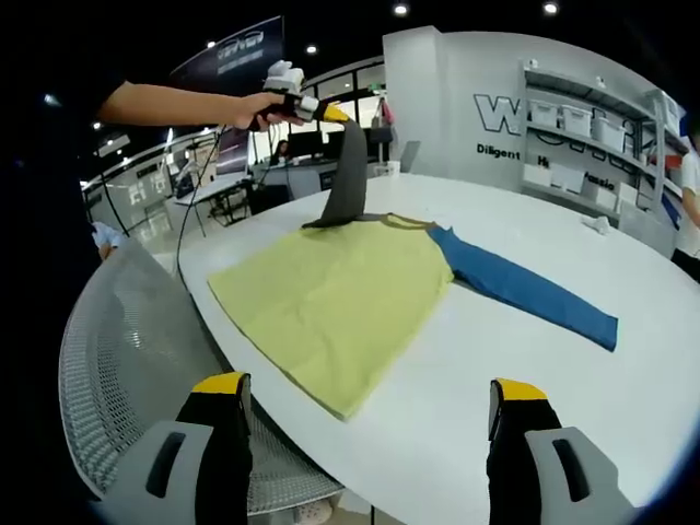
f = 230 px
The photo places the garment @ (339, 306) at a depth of 29.2 cm.
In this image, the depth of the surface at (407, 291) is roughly 31.1 cm.
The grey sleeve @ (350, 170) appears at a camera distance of 42.6 cm.
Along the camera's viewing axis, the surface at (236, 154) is 71.4 cm out.
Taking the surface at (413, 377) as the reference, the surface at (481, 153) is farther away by 195.2 cm.
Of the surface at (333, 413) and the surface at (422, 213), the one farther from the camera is the surface at (422, 213).
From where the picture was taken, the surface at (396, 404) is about 17.7 cm away.
